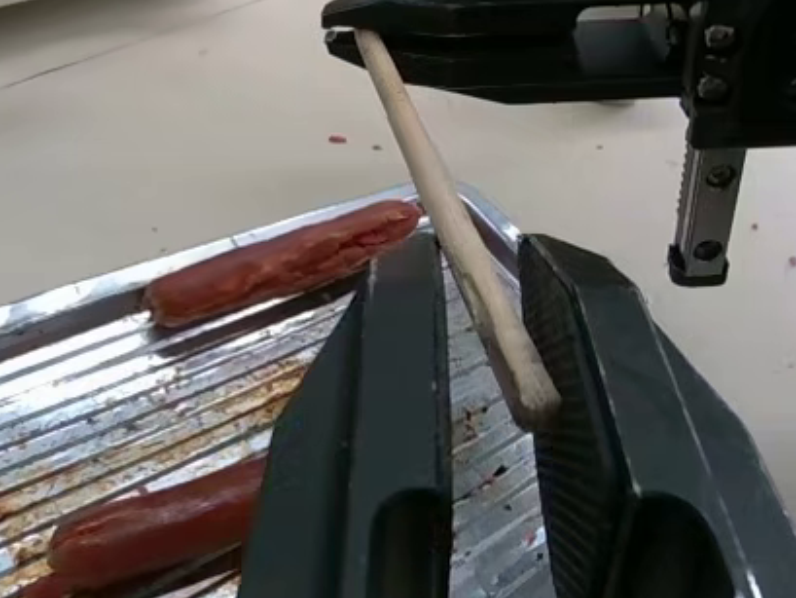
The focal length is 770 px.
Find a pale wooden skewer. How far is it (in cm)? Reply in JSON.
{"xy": [520, 374], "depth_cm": 7.8}
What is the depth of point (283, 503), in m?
0.061
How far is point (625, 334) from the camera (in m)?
0.073
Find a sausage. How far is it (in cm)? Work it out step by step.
Pixel: (300, 260)
Edge pixels: (276, 238), (294, 293)
Span in the image = sqrt((294 - 276)^2 + (293 - 238)^2) = 58 px
Real span: about 1.8 cm
Depth = focal length * real span / span in the image = 770 * 1.8 / 58 = 23.9 cm
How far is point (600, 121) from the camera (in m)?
0.381
